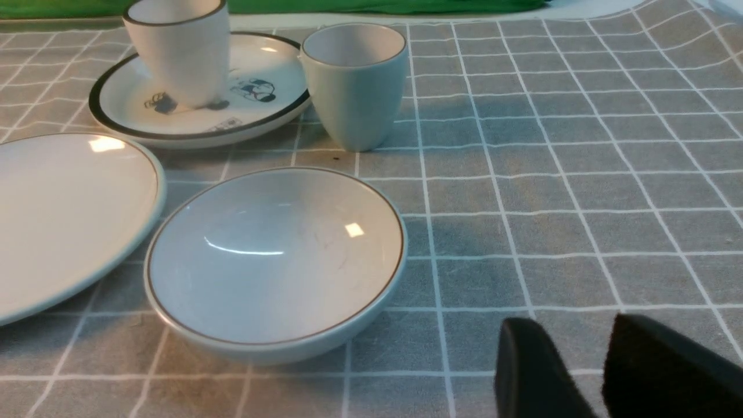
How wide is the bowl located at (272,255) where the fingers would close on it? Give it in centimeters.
About 12 cm
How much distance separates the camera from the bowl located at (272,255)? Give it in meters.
About 0.31 m
